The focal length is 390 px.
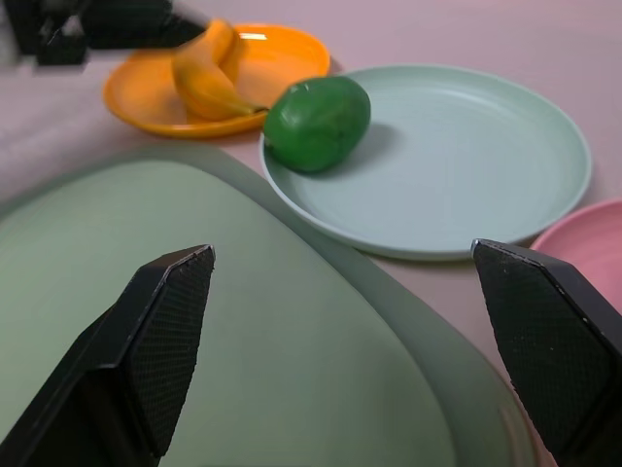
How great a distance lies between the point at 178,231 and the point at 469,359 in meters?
0.17

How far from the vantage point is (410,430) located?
0.15m

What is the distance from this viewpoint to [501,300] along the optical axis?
3.47 inches

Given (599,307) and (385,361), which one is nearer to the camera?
(599,307)

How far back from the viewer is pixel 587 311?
0.06 metres

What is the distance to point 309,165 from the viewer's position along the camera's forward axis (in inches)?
9.54

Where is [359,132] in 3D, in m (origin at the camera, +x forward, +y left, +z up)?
(0.243, -0.034, 0.063)

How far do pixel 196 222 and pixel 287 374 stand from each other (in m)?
0.11

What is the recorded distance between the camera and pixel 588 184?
20.2 centimetres

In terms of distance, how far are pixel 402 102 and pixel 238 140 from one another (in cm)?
13.3

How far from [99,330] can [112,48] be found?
0.23 meters

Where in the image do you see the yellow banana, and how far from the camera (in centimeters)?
(203, 73), 29.3 centimeters

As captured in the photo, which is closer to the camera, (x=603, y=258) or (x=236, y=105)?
(x=603, y=258)

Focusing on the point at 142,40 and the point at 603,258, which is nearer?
the point at 603,258

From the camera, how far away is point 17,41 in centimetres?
21.3

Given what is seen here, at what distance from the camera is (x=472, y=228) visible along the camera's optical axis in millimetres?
209

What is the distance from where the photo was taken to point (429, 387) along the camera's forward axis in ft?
0.52

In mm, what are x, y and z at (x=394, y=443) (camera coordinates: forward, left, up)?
(143, -33, -79)
